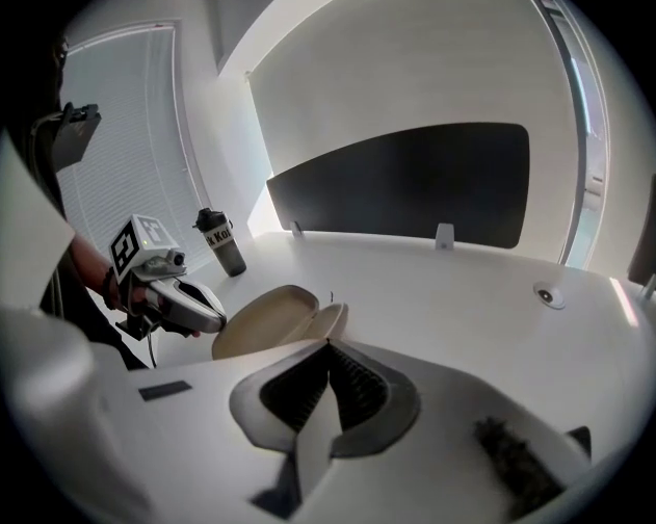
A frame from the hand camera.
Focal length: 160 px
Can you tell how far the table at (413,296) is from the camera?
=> Around 9.0 inches.
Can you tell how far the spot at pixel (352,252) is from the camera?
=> Around 15.8 inches.
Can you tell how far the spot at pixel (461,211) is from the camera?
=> Around 10.0 inches.
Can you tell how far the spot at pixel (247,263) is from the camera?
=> Around 20.8 inches.
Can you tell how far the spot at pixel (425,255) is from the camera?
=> Around 12.2 inches.
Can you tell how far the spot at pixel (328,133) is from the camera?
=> Around 20.5 inches.
